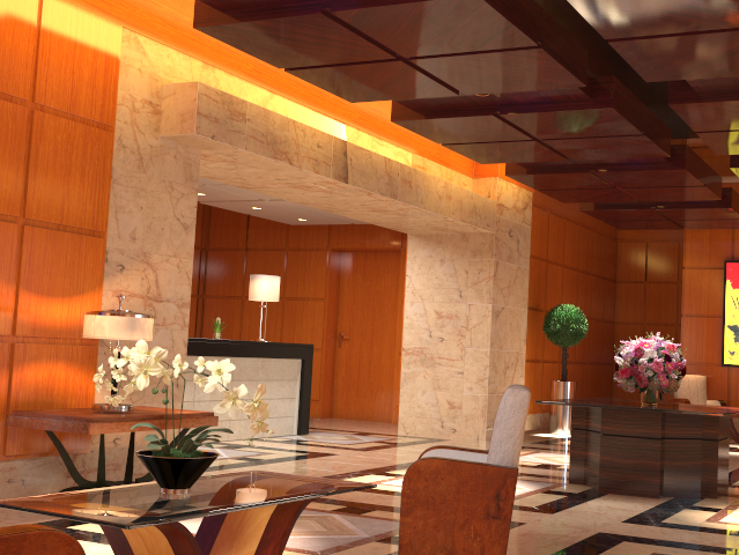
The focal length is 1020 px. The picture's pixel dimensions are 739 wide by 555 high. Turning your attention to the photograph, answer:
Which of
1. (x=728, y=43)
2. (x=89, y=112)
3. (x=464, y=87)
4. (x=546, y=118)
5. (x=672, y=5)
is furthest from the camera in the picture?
(x=546, y=118)

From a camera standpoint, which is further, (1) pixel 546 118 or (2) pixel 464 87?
(1) pixel 546 118

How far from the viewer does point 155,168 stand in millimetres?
8330

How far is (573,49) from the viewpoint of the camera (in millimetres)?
7725

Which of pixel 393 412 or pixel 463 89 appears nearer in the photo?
pixel 463 89

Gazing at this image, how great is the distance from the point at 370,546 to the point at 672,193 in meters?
8.33

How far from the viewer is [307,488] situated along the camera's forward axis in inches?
179

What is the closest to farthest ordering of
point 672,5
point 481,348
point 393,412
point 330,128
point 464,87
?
point 672,5 < point 464,87 < point 330,128 < point 481,348 < point 393,412

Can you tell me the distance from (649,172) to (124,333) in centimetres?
681

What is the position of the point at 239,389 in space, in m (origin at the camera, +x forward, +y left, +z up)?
(4.34, 0.54, -0.47)

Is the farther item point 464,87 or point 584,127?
point 584,127

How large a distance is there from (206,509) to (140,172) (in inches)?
188

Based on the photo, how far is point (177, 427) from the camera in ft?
23.6

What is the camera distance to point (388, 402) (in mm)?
15973

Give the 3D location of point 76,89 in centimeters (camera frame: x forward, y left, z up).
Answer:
(754, 209, 135)

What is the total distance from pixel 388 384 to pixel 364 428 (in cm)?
152

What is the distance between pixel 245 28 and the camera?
23.5 feet

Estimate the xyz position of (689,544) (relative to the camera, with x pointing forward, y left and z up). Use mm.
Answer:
(6290, -2003, -1669)

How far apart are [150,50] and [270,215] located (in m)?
6.45

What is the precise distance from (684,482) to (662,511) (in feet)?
3.24

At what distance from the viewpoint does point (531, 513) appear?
23.9 ft

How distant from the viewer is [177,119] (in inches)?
326

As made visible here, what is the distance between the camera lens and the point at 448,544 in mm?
4979
